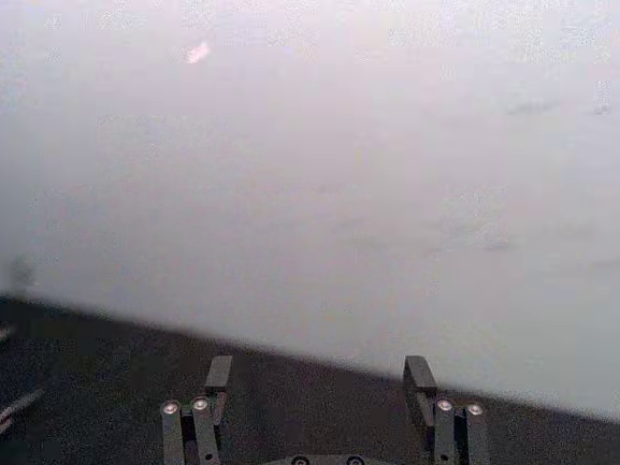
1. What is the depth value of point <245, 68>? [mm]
418 mm
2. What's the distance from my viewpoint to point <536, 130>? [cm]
34 cm
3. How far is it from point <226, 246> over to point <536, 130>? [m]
0.35 m
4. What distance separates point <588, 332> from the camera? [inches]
15 in
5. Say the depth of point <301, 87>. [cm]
40 cm
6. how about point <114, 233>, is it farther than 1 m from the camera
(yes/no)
No
